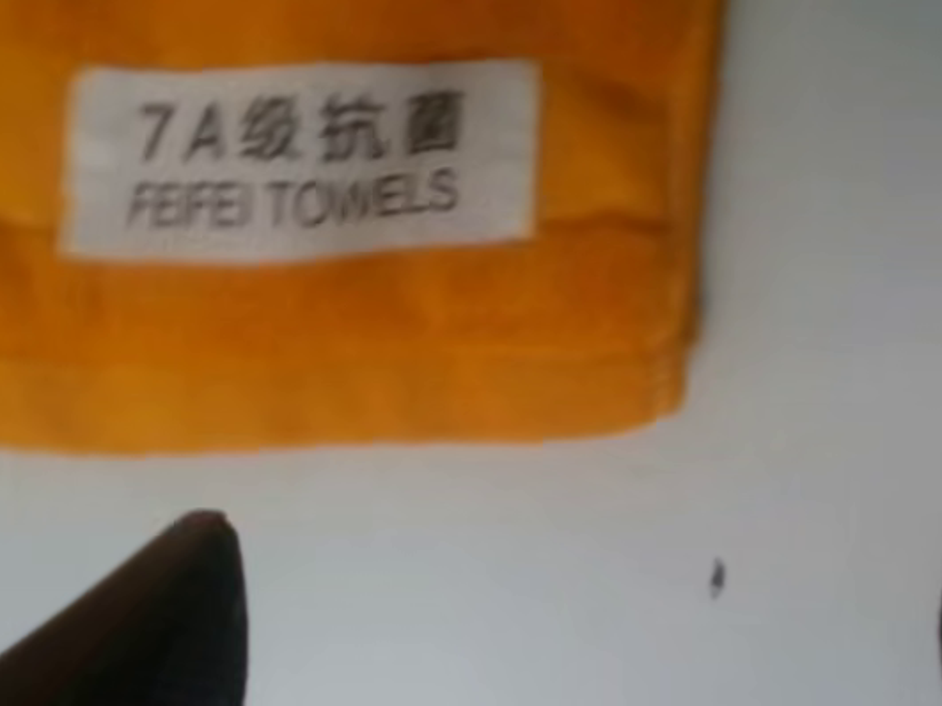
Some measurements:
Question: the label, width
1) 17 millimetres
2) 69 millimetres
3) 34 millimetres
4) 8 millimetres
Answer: 3) 34 millimetres

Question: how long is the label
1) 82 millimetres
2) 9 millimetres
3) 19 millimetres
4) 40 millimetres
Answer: 1) 82 millimetres

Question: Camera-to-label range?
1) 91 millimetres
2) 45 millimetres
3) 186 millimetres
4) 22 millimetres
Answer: 3) 186 millimetres

